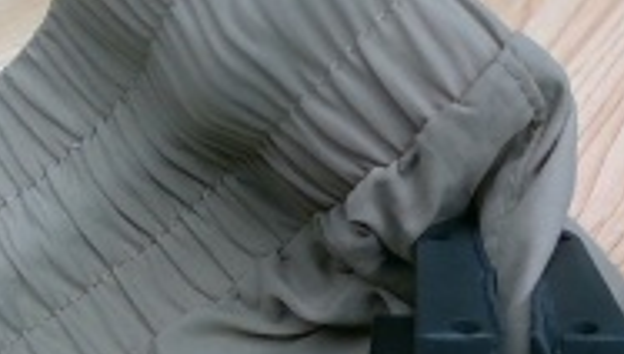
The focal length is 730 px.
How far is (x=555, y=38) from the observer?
0.230 meters

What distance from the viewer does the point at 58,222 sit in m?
0.176

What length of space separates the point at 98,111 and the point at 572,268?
0.405 feet

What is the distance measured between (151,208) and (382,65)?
0.251ft

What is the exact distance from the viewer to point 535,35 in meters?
0.230

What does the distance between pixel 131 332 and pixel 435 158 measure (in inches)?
3.47

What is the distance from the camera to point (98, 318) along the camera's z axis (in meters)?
0.168

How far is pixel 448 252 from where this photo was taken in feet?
0.324

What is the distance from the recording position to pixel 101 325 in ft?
0.550

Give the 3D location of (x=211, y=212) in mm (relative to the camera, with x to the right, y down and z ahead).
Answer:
(-22, 8, 172)

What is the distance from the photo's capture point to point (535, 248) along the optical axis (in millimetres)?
97

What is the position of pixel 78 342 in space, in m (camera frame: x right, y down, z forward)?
(-0.050, 0.037, 0.165)

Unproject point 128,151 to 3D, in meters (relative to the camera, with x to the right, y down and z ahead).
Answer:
(-0.041, -0.005, 0.176)

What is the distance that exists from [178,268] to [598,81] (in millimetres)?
140

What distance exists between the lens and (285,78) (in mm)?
129

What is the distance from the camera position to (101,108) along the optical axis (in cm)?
17.9

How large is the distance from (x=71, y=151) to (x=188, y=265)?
0.039 metres

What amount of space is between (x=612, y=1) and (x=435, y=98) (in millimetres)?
157
